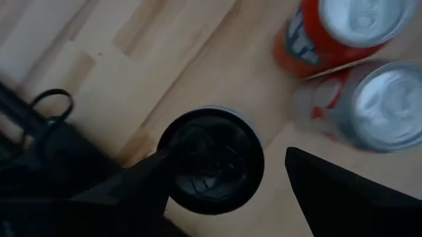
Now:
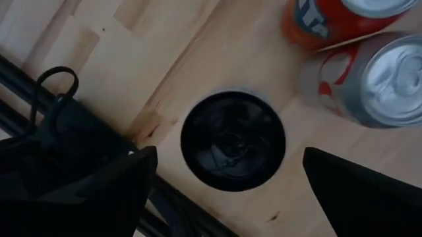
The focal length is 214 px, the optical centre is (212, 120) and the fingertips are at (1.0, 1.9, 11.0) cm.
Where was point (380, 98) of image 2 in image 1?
[371, 122]
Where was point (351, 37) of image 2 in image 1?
[339, 64]
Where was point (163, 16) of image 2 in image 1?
[160, 43]
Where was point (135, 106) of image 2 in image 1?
[128, 129]
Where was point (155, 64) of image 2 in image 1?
[151, 87]
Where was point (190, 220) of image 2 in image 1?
out of view
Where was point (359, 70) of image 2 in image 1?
[349, 94]
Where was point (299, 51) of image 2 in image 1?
[291, 77]
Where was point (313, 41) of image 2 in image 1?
[304, 67]
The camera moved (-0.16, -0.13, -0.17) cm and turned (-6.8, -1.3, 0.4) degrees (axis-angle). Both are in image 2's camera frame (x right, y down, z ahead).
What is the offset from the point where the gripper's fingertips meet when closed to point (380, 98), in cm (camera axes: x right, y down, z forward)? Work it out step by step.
Match in image 1: (371, 122)
Lens distortion: small
Corrected for the turn = (371, 122) rotated by (6.8, 1.3, -0.4) degrees = (380, 95)
Disparity in y = 95 - 98 = -3 px, too small to triangulate
Depth by eye: about 13.7 cm
Right of the camera = (x - centre x) * depth / focal length = (380 - 212) * 13.7 / 214 = 10.8 cm
Down from the camera = (y - centre y) * depth / focal length = (98 - 120) * 13.7 / 214 = -1.4 cm
Offset = (right, down, depth) - fingertips = (10.8, -1.4, 13.7) - (1.0, 1.9, 11.0) = (9.8, -3.3, 2.7) cm
Would the fingertips close on that exact spot? no
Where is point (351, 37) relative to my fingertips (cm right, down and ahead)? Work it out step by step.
Match in image 1: (339, 64)
Lens distortion: small
Corrected for the turn = (339, 64) rotated by (6.8, 1.3, -0.4) degrees = (350, 34)
Disparity in y = 34 - 37 = -3 px, too small to triangulate
Depth by eye: about 15.2 cm
Right of the camera: about 10.0 cm
Down from the camera: about -6.0 cm
Offset = (right, down, depth) - fingertips = (10.0, -6.0, 15.2) - (1.0, 1.9, 11.0) = (9.0, -7.9, 4.2) cm
Would the fingertips close on that exact spot? no
